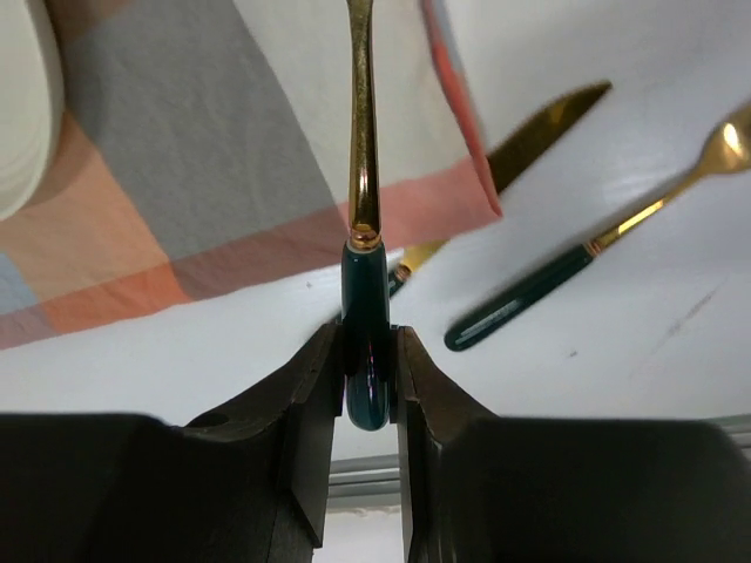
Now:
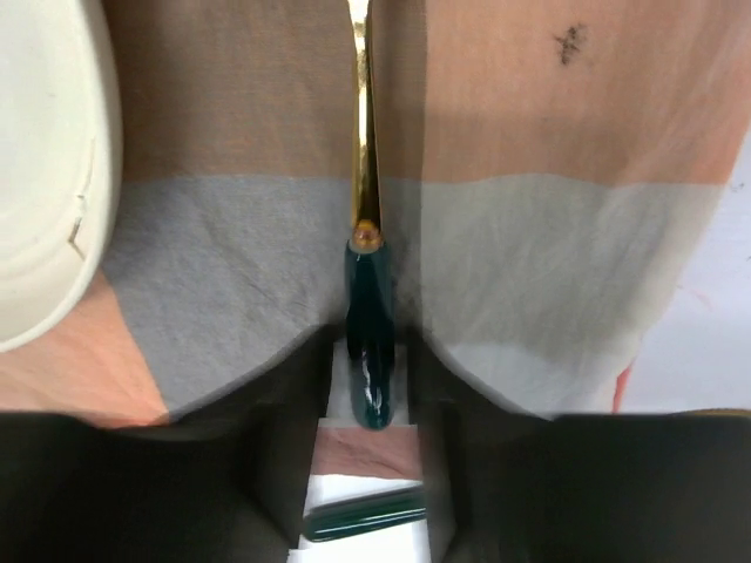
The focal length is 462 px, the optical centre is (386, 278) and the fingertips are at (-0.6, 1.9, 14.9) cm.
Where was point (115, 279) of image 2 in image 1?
[94, 137]
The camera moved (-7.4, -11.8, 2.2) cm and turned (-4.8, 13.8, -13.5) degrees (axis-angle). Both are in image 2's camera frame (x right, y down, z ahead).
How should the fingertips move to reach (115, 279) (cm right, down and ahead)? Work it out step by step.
Match in image 1: (94, 137)
Lens distortion: small
Corrected for the turn = (94, 137) rotated by (4.8, -13.8, 13.5) degrees = (-49, -39)
Disparity in y = -39 - 279 = -318 px
Pixels from centre = -39 - 278 = -317 px
Depth = (focal length * move down - pixels from centre * move ahead) / disparity = (462 * (-11.8) - (-317) * 2.2) / (-318) = (-5451.6 - (-697.4)) / (-318) = -4754.2 / (-318) = 15.0 cm
Right of the camera = (x - centre x) * depth / focal length = (115 - 386) * 15.0 / 462 = -8.8 cm
Down from the camera = (y - centre y) * depth / focal length = (279 - 278) * 15.0 / 462 = 0.0 cm
From the fingertips = (right, down, depth) - fingertips = (-8.8, 0.0, 15.0) - (-0.6, 1.9, 14.9) = (-8.2, -1.9, 0.1) cm
Between the fingers? no
